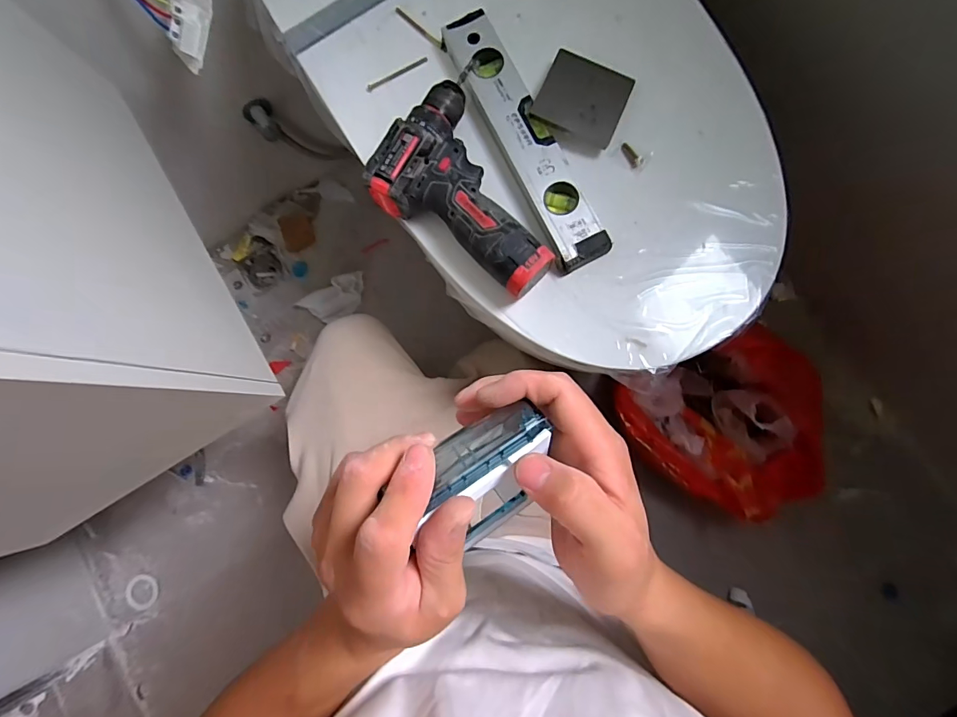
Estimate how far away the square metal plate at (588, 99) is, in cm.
44.3
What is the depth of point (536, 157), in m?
0.44
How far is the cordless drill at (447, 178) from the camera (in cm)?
42.9
